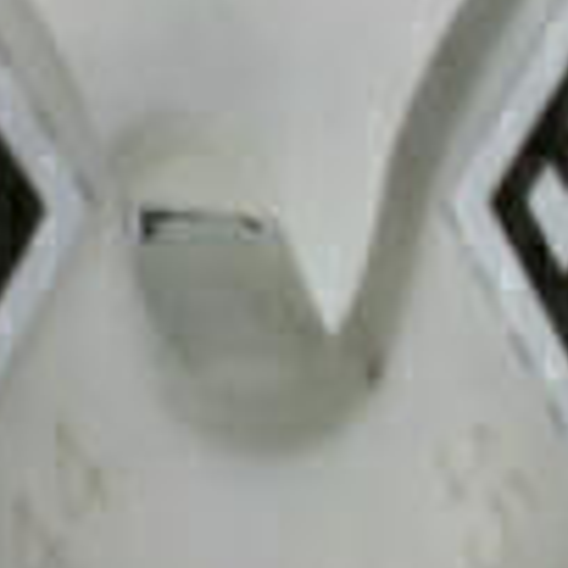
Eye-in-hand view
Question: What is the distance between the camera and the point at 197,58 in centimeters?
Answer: 17.5

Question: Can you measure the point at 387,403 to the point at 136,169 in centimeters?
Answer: 11.8

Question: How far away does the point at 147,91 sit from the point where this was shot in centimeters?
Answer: 17.4

